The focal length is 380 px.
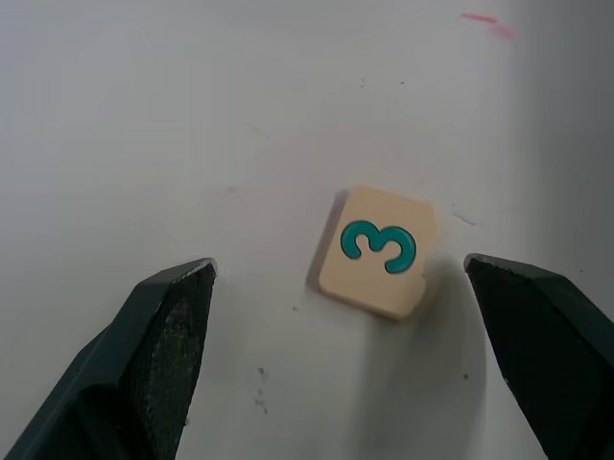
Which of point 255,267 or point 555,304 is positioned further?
point 255,267

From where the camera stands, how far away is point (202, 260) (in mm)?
101

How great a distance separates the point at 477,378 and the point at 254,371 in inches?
2.25

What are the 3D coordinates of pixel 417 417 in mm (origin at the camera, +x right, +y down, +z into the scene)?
(27, 47, 93)

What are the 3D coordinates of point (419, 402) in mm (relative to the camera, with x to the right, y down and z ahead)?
(28, 43, 94)

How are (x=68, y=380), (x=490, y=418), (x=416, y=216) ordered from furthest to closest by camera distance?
(x=416, y=216) → (x=490, y=418) → (x=68, y=380)

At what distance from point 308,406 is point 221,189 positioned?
6.9 cm

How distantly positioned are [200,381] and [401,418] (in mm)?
51

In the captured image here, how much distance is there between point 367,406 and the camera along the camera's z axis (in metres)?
0.094

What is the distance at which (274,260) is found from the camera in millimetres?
110

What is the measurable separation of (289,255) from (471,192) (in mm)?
62

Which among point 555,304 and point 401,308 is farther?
point 401,308

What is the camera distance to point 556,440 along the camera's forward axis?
67 millimetres

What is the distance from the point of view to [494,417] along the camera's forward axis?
0.303 ft

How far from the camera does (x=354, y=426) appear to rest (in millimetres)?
92

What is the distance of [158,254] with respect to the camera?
4.33 inches

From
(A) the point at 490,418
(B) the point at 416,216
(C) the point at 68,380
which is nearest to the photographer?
(C) the point at 68,380

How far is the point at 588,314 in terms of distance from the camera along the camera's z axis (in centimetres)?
6.5

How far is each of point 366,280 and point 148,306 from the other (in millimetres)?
59

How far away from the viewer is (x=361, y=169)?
0.409 ft

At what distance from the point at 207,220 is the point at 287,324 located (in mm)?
40

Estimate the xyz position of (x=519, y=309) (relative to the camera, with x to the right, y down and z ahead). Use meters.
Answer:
(0.044, 0.017, 0.077)

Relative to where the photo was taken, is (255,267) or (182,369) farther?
(255,267)
